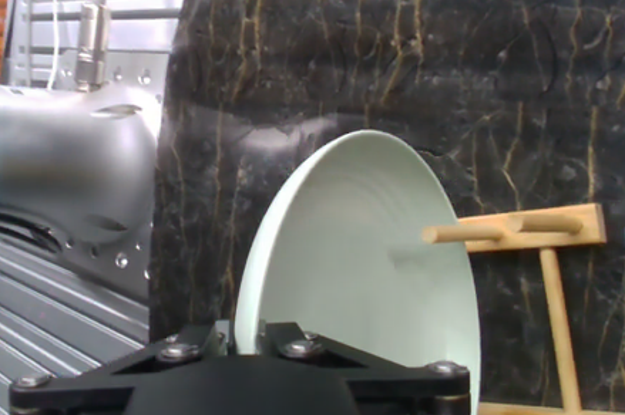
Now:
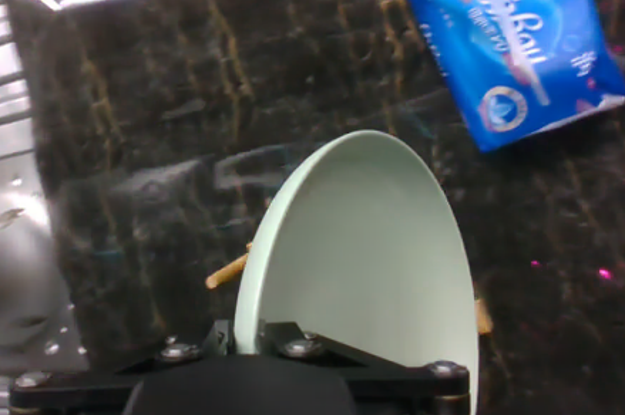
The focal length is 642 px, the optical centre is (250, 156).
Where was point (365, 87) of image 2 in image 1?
[574, 84]
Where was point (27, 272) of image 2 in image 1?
[121, 172]
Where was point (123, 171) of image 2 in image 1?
[248, 100]
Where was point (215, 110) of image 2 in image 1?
[371, 61]
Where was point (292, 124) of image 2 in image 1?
[458, 103]
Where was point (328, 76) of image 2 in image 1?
[527, 55]
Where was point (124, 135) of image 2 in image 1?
[262, 62]
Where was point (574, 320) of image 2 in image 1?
out of view
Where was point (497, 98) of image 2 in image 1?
out of view
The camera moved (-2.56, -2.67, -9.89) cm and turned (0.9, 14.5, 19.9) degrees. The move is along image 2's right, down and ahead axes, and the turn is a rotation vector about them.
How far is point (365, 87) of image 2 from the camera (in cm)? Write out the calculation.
Match in image 1: (574, 84)
Lens distortion: small
Without the rotation = (574, 84) rotated by (-0.9, -14.5, -19.9) degrees = (355, 29)
Disparity in y = 29 − 87 = -58 px
Pixels from centre = 29 − 156 = -127 px
Depth = (focal length × move down − pixels from centre × move ahead) ÷ disparity = (642 × (-2.67) − (-127) × (-9.89)) ÷ (-58) = (-1714.14 − 1256.03) ÷ (-58) = -2970.17 ÷ (-58) = 51.2 cm
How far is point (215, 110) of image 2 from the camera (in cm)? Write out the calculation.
Match in image 1: (371, 61)
Lens distortion: small
Without the rotation = (371, 61) rotated by (-0.9, -14.5, -19.9) degrees = (173, 65)
Disparity in y = 65 − 110 = -45 px
Pixels from centre = 65 − 156 = -91 px
Depth = (focal length × move down − pixels from centre × move ahead) ÷ disparity = (642 × (-2.67) − (-91) × (-9.89)) ÷ (-45) = (-1714.14 − 899.99) ÷ (-45) = -2614.13 ÷ (-45) = 58.1 cm
